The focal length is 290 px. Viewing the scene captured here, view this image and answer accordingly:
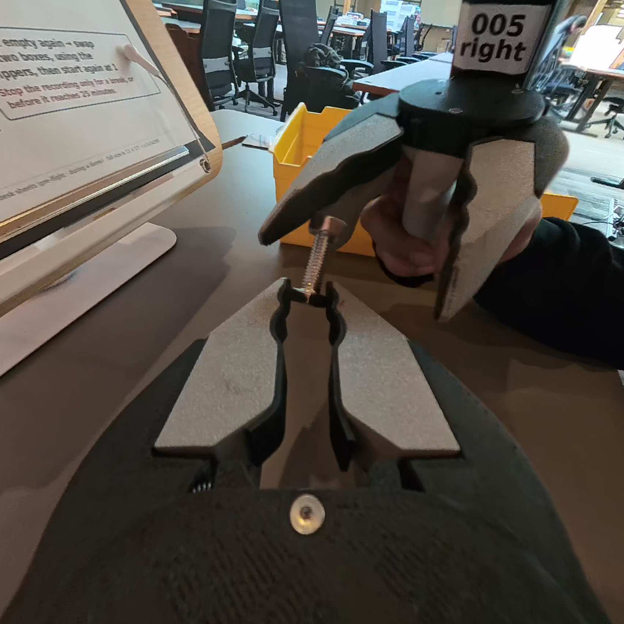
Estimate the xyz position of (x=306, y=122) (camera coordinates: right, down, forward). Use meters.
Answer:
(-0.008, -0.271, 0.416)

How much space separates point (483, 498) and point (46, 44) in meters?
0.30

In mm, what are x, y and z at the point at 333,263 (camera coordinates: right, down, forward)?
(24, -55, 329)

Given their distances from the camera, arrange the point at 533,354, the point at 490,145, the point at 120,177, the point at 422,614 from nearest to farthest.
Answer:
1. the point at 422,614
2. the point at 490,145
3. the point at 120,177
4. the point at 533,354

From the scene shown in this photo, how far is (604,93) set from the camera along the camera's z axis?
4.11m

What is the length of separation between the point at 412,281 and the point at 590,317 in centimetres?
15.8

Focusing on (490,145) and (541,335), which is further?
(541,335)

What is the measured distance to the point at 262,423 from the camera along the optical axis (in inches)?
2.74

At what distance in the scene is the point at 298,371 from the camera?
226 mm

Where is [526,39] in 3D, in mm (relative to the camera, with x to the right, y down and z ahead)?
(105, -134, 144)

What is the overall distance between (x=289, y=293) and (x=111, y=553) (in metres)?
0.10

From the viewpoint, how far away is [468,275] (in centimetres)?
9.8

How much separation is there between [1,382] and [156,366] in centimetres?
9.6

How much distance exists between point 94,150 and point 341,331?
210 millimetres

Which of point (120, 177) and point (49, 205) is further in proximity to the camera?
point (120, 177)

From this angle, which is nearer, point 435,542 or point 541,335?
point 435,542

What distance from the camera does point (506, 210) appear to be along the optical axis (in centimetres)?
10.5

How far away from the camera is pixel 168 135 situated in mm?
243

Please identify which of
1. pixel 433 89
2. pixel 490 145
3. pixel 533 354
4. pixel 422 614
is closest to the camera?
pixel 422 614

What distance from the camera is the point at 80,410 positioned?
188 millimetres

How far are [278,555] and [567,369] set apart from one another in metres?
0.31

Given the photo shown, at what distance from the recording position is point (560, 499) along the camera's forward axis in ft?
0.60

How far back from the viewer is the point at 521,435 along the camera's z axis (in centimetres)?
20.9
